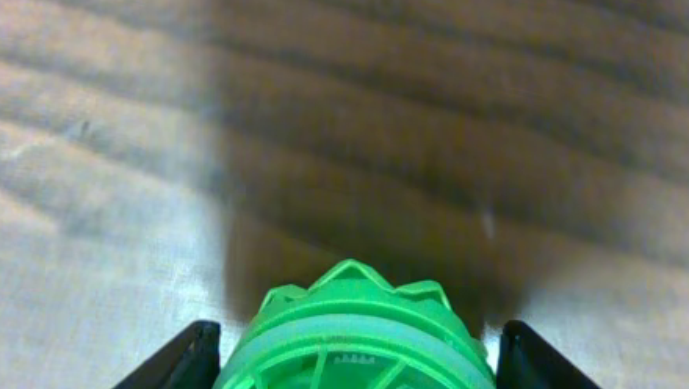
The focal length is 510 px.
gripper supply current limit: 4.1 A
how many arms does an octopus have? An octopus has eight arms.
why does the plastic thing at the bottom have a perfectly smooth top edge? Its top edge isn't smooth, it has pointed scallops.
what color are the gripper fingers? The gripper fingers are black.
Quick check: how far is point 680,74 from the green round toy at 364,366? In cm, please. about 7.1 cm
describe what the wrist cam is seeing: A green plastic object with a rounded, ribbed face and pointed scallops along its top edge sits at the bottom of the frame, with a dark gripper finger on each side of it. Behind it is a wood-grain surface with a broad shadow and some bright glare. The image is a bit blurry.
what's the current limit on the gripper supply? The gripper supply current limit is 4.1 A.
